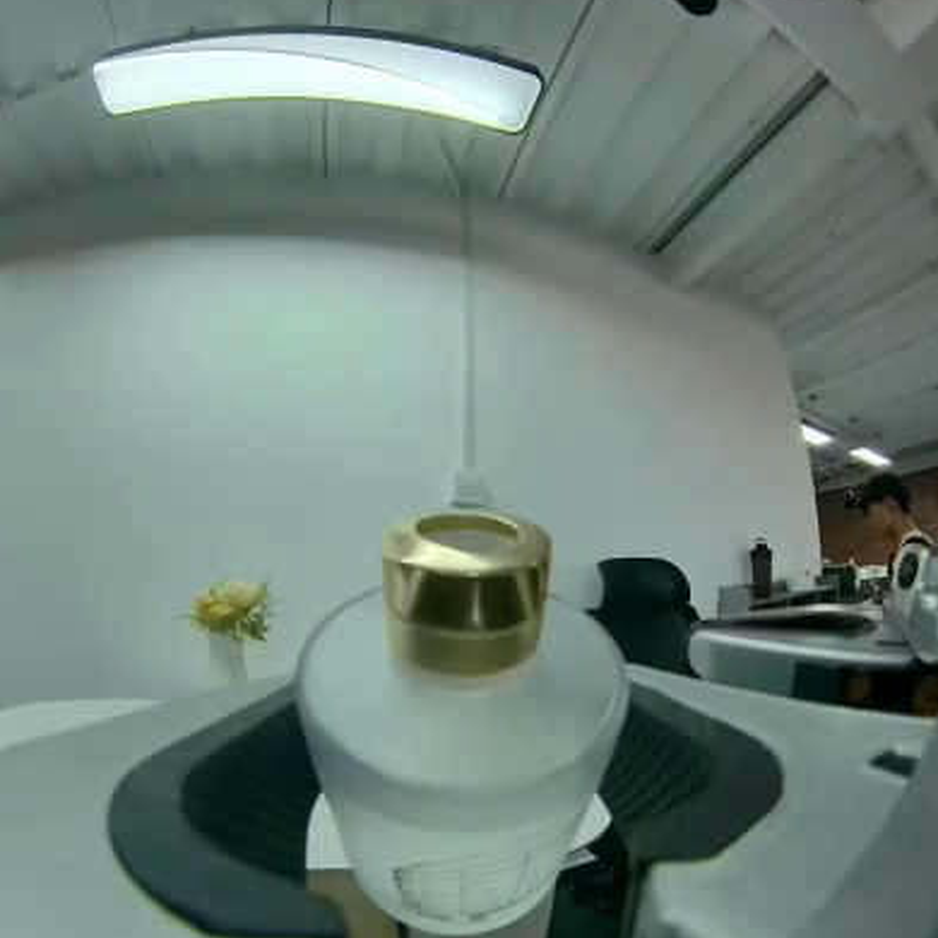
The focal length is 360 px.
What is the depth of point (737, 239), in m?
1.06
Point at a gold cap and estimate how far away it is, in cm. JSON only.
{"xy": [467, 590], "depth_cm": 5.6}
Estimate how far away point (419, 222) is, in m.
1.04
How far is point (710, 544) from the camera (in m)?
1.13
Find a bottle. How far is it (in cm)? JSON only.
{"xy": [462, 792], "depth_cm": 5.3}
